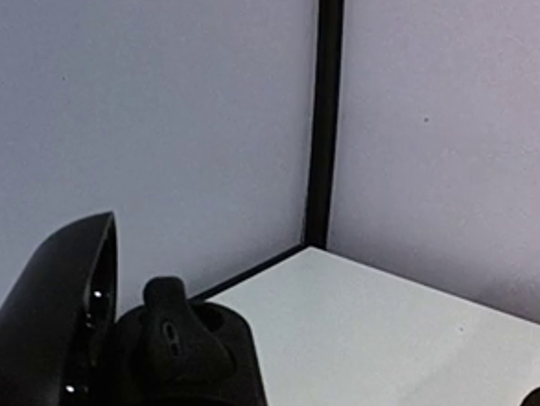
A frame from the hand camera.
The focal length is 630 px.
Which sits further from the lens, the point at (x=231, y=95) or the point at (x=131, y=89)? Tell me briefly.
The point at (x=231, y=95).

What's the depth to the point at (x=63, y=362)? Tell me briefly.
Its depth is about 3.0 inches.

Any idea how far the point at (x=39, y=384) is from the point at (x=63, y=362)? Tell me briefly.
Just about 0.2 inches.

Compared with the point at (x=435, y=379), is the point at (x=325, y=48) farther from the camera? Yes or no?
yes

camera to the point at (x=39, y=384) distance pls
Tell me briefly.
Roughly 2.8 inches from the viewpoint.

